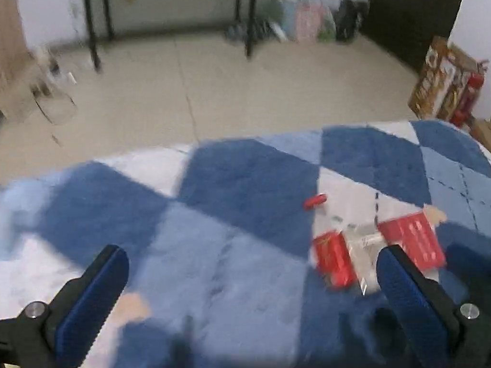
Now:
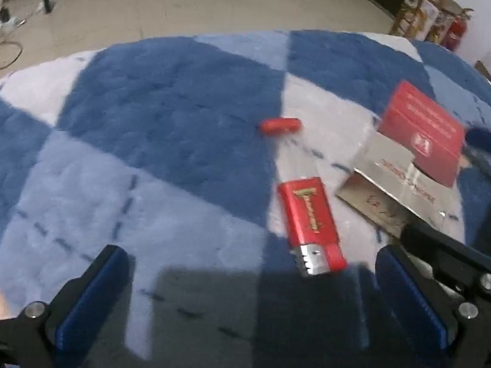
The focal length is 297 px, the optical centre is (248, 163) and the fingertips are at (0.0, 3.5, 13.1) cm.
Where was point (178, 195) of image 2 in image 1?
[258, 242]
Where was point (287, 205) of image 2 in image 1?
[320, 249]
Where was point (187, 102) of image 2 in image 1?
[259, 187]
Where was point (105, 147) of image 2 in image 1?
[211, 214]
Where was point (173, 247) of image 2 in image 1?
[257, 272]
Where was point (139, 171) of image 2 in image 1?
[234, 229]
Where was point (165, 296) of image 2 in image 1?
[253, 300]
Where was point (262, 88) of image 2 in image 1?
[305, 178]
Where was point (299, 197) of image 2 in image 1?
[326, 244]
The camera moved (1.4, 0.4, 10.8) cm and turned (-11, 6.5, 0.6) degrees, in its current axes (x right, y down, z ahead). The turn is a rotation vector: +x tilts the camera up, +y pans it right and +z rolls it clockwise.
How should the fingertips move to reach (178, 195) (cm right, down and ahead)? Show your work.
In image 1: (258, 242)
Lens distortion: small
With the camera's turn undone = (258, 242) rotated by (11, -6.5, -0.6) degrees = (225, 183)
Parallax in x = 225 − 178 = 47 px
Pixels from centre = 225 − 248 = -23 px
Depth = (focal length × move right − pixels from centre × move ahead) ÷ parallax = (297 × 1.4 − (-23) × 10.8) ÷ 47 = (415.8 − (-248.4)) ÷ 47 = 664.2 ÷ 47 = 14.1 cm
Right of the camera = (x − centre x) × depth ÷ focal length = (178 − 248) × 14.1 ÷ 297 = -3.3 cm
Down from the camera = (y − centre y) × depth ÷ focal length = (195 − 163) × 14.1 ÷ 297 = 1.5 cm
From the fingertips = (right, down, depth) − fingertips = (-3.3, 1.5, 14.1) − (0.0, 3.5, 13.1) = (-3.3, -2.0, 1.0) cm
Between the fingers? no
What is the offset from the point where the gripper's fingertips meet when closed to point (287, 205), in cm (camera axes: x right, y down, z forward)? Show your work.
In image 1: (320, 249)
Lens distortion: too large to triangulate
Depth ≈ 13.6 cm
Right of the camera = (x − centre x) × depth ÷ focal length = (287 − 248) × 13.6 ÷ 297 = 1.8 cm
Down from the camera = (y − centre y) × depth ÷ focal length = (205 − 163) × 13.6 ÷ 297 = 1.9 cm
From the fingertips = (right, down, depth) − fingertips = (1.8, 1.9, 13.6) − (0.0, 3.5, 13.1) = (1.8, -1.6, 0.5) cm
Between the fingers? maybe
